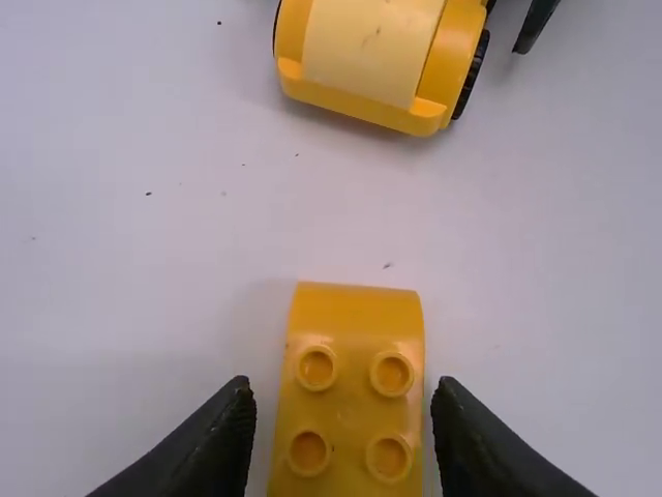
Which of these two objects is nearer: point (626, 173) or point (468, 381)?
point (468, 381)

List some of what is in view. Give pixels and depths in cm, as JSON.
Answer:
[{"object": "yellow four-stud curved block", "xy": [352, 414], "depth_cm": 8.7}]

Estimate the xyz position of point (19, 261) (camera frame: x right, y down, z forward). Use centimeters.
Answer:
(-9.4, 0.3, 11.7)

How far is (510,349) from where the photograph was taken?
112mm

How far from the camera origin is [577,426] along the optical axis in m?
0.105

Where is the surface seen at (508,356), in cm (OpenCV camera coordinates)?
(4.7, 2.9, 11.1)

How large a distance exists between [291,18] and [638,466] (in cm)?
15.1

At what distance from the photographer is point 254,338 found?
111mm

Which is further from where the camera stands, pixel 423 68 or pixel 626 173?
pixel 626 173

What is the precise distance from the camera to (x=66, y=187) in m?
0.125

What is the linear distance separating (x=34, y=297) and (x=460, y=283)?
0.401ft

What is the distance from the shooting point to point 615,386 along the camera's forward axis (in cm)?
10.9

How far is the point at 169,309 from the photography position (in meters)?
0.113

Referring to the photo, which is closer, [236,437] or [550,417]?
[236,437]

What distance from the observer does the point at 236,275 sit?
11.7 centimetres

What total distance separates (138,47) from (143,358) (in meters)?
0.111

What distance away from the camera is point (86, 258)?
0.387ft

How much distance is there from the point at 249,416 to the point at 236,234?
53 mm
